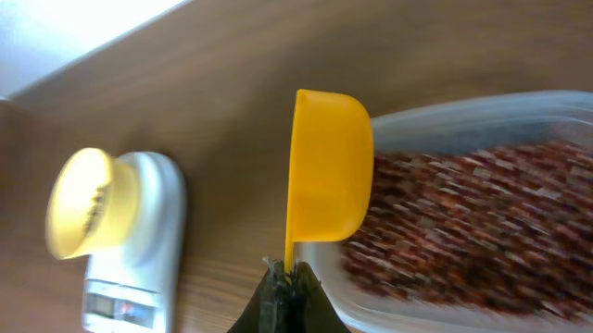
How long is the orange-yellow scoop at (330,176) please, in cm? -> 5.4 cm.
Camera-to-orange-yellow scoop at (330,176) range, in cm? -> 10.0 cm.
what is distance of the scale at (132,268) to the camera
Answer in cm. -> 33.9 cm.
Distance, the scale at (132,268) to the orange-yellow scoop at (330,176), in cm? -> 32.8 cm.
